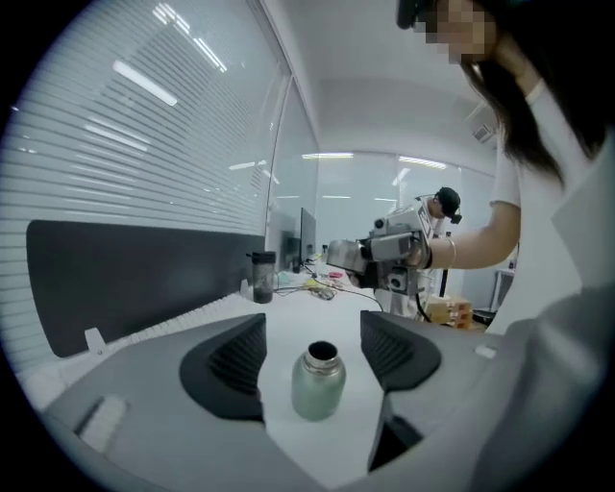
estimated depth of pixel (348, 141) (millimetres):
1718
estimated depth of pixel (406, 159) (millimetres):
1683
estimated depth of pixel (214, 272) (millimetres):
418
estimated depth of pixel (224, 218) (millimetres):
492
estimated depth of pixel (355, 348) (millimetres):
295
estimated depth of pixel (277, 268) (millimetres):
941
